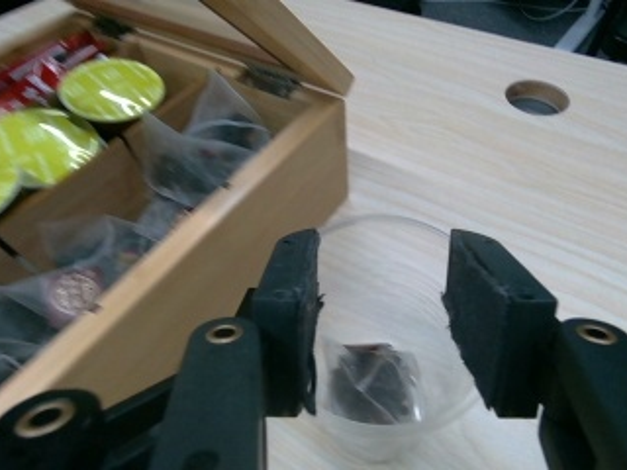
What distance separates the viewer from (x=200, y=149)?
0.21 metres

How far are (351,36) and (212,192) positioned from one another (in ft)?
0.95

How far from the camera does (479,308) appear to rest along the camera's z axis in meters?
0.08

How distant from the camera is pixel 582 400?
54 mm

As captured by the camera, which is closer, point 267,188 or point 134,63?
point 267,188

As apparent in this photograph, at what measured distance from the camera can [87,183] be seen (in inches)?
8.26

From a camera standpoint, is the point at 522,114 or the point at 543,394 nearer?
the point at 543,394

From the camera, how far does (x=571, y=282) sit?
225 mm

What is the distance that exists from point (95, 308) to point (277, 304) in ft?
0.36

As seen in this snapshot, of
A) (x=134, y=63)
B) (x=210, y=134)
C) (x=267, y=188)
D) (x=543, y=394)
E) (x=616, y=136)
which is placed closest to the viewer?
(x=543, y=394)

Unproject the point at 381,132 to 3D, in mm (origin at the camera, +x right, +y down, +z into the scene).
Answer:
(52, -78, 319)

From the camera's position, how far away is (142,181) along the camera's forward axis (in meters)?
0.23

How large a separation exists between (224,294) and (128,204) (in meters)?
0.08

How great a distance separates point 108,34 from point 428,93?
237 mm

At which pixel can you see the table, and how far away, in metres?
(618, 196), 0.260 metres

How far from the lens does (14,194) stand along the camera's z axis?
189 mm

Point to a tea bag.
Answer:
(373,382)

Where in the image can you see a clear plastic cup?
(392, 294)

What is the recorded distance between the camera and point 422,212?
0.27m

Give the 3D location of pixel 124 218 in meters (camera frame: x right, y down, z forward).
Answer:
(-0.100, -0.009, 0.234)
